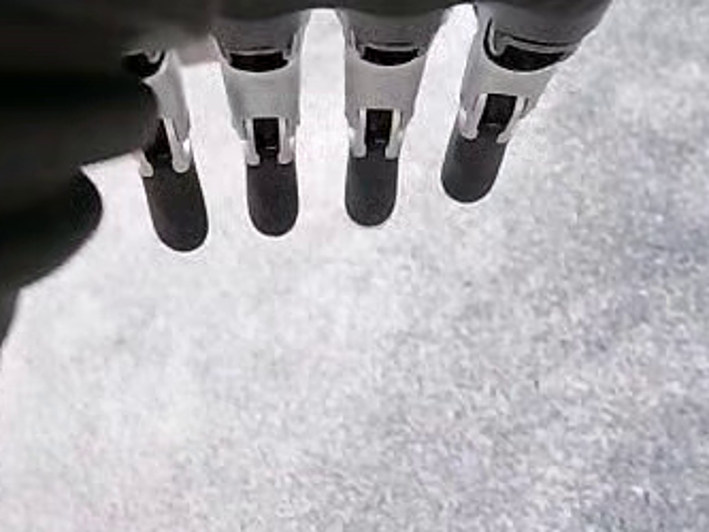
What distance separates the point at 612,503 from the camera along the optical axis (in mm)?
535

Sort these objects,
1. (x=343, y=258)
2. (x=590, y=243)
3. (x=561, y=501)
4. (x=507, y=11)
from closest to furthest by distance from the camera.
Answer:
(x=507, y=11) < (x=561, y=501) < (x=590, y=243) < (x=343, y=258)

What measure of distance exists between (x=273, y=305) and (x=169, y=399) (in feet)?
0.505

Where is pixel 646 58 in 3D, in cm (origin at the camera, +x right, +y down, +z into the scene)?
(33.6, -23.2, 84.3)

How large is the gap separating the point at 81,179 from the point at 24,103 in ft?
0.037

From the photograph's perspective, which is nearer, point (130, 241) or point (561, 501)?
point (561, 501)

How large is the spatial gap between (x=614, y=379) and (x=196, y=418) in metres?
0.406

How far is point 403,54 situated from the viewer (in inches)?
6.10

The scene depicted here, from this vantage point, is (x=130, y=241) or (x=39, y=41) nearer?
(x=39, y=41)

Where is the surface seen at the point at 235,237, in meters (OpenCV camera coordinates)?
(-0.144, -0.032, 0.818)

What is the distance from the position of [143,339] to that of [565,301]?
1.508 feet

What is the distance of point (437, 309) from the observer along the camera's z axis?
688mm

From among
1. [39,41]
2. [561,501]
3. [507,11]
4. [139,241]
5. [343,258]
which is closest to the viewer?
[39,41]

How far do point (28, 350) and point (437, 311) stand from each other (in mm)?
499

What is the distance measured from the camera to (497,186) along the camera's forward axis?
30.46 inches

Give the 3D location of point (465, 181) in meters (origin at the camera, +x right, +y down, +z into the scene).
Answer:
(0.034, -0.024, 0.212)

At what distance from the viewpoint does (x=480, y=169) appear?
20.2 centimetres

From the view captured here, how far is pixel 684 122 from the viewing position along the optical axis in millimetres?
772

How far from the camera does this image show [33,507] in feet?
2.156

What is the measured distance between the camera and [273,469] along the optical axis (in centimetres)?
61.8

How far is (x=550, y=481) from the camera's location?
555 mm

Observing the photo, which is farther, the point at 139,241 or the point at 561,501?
the point at 139,241

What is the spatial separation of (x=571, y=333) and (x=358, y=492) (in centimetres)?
25.0
